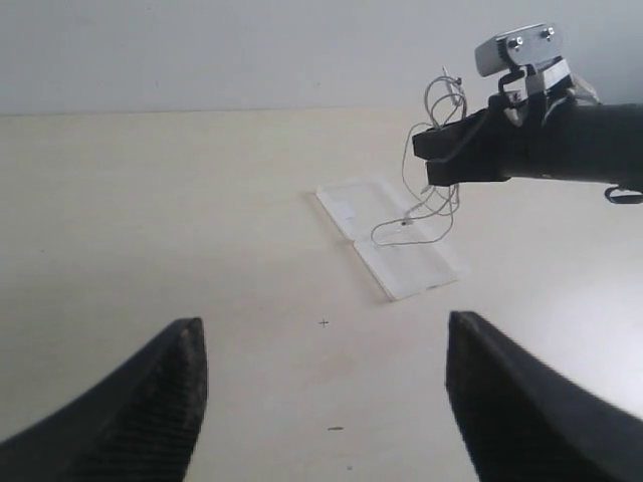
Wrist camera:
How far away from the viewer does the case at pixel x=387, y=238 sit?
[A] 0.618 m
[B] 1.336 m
[A]
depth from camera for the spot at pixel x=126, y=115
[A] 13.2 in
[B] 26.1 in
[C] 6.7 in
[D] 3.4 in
[B]
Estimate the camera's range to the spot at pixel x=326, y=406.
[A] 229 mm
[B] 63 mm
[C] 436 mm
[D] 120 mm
[C]
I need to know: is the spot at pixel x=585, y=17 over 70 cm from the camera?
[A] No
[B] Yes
[B]
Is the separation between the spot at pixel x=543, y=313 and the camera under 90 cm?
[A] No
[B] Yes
[B]
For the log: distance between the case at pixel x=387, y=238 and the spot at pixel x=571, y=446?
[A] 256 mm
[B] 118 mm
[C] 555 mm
[C]
